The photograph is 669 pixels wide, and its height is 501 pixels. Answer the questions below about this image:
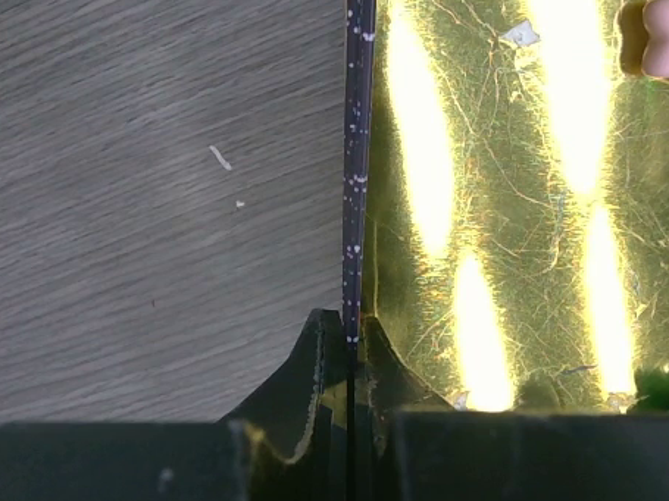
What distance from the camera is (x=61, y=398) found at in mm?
228

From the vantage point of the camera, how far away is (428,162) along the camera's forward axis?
0.595 ft

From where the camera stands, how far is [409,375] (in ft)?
0.325

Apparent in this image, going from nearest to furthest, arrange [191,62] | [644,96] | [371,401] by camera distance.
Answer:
[371,401]
[644,96]
[191,62]

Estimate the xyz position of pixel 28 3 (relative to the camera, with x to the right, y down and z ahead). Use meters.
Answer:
(-0.110, -0.089, 0.211)

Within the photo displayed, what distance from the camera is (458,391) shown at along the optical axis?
0.190 metres

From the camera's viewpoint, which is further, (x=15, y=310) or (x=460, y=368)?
(x=15, y=310)

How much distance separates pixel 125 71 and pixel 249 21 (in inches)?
1.90

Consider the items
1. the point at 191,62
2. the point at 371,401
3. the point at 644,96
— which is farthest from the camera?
the point at 191,62

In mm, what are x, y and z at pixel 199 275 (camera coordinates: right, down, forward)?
(-50, 9, 216)

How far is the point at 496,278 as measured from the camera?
0.184 m

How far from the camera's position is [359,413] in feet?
0.275

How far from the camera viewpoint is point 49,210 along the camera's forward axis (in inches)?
8.63

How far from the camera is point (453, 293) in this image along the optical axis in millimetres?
185

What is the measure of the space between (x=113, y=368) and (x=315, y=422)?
168mm

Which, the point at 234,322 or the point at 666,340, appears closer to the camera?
the point at 666,340

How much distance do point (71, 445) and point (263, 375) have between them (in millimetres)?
187

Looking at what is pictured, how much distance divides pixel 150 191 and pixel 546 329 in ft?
0.482

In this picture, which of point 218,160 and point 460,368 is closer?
point 460,368

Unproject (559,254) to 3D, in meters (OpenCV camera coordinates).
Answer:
(0.072, 0.001, 0.182)

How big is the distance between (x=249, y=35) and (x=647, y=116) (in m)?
0.135

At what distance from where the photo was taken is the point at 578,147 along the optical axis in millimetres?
178

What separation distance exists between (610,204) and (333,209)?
93mm
